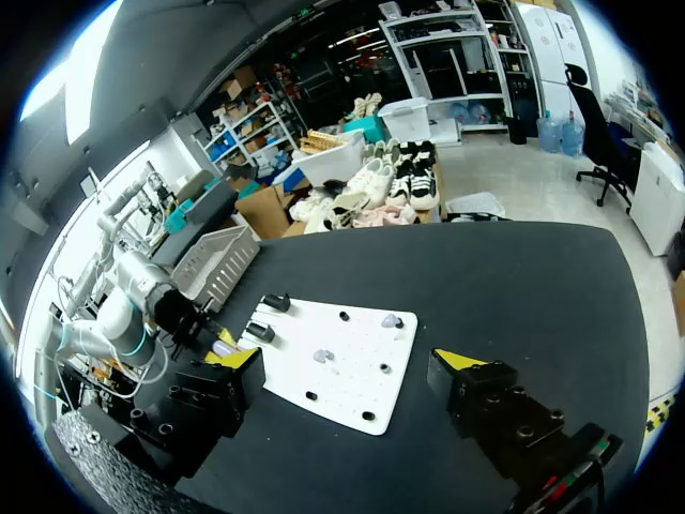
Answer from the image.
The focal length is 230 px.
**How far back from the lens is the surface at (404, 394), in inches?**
~8.7in

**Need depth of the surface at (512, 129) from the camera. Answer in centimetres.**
~171.1cm

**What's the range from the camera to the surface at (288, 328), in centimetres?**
~34.9cm

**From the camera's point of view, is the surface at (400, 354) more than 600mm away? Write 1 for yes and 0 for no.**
0

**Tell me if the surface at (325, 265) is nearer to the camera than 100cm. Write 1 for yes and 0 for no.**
1

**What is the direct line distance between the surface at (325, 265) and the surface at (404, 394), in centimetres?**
~27.7cm

